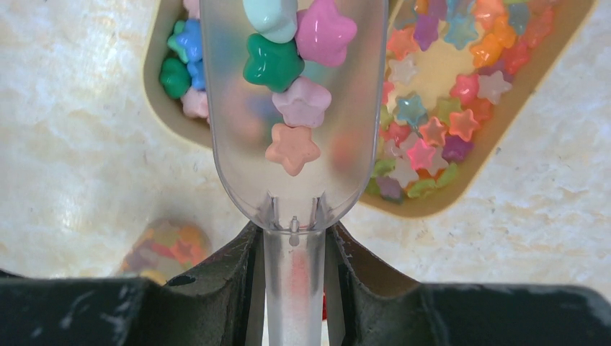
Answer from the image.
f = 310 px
camera to pixel [445, 265] distance pls
Use mm. Around 295 mm.
Looking at this photo, what's the depth of pixel [196, 163]? Use mm. Around 245 mm.
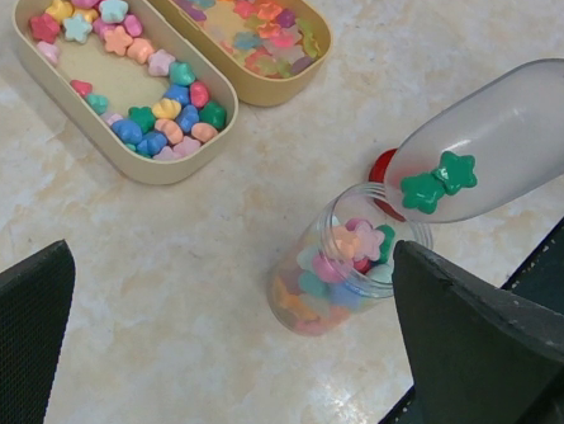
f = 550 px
camera to pixel [171, 338] distance pls
Use mm. Around 367 mm.
Looking at this photo, what's the depth of pixel [478, 187]? Use mm. Around 296 mm.
